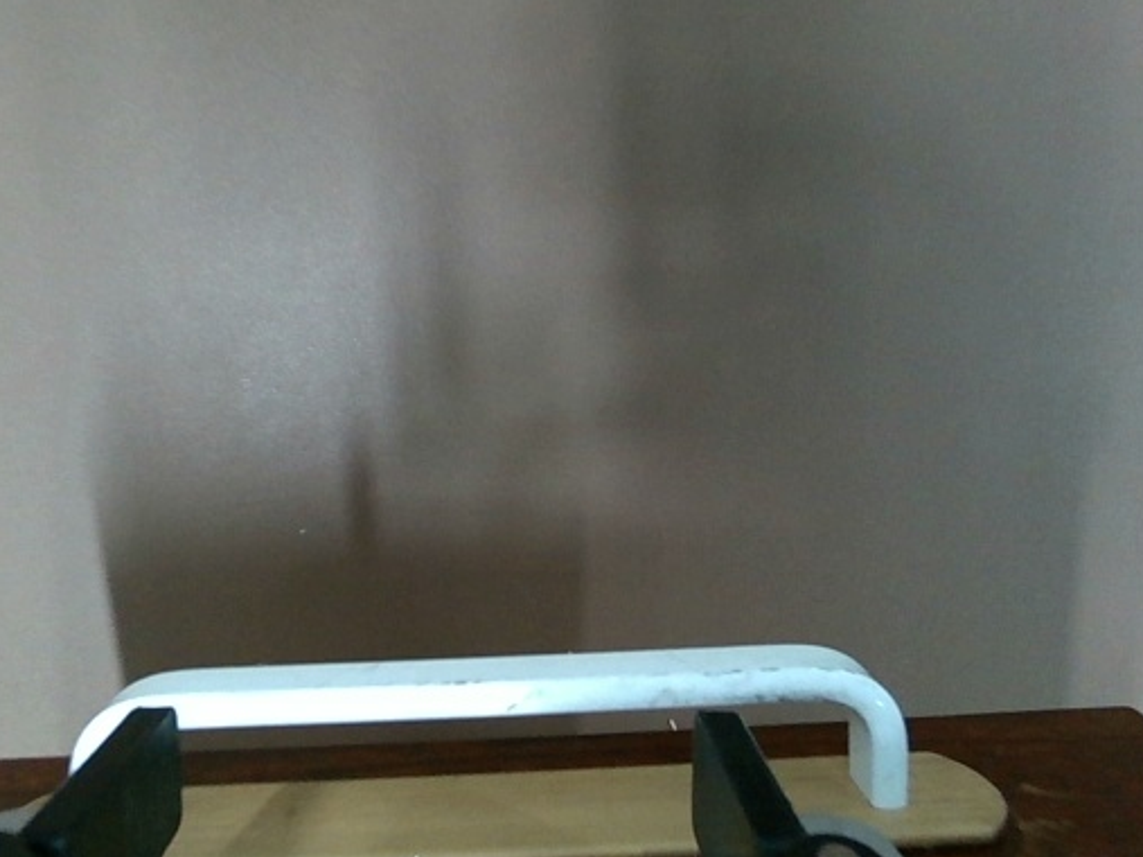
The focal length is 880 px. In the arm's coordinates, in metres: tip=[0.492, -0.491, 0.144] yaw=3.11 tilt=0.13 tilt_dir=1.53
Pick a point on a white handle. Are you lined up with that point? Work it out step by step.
White handle: pixel (490, 686)
Spot straight below the gripper: (445, 676)
Error right in the image ≈ 0.010 m
Error up in the image ≈ -0.002 m
Image right, in the arm's axes = (cos(yaw), sin(yaw)) = (cos(3.11), sin(3.11)) = (-1.000, 0.032)
Image up, in the arm's axes = (-sin(yaw), cos(yaw)) = (-0.032, -1.000)
Move = error right × image right + error up × image up = 0.010 × (-1.000, 0.032) + (-0.002) × (-0.032, -1.000) = (-0.010, 0.002) m
New position = tip + move = (0.492, -0.491) + (-0.010, 0.002) = (0.482, -0.489) m
Distance to move = √((-0.010)² + 0.002²) = 0.010 m
Lined up (within 0.02 m)? 0.010 < 0.02, so yes
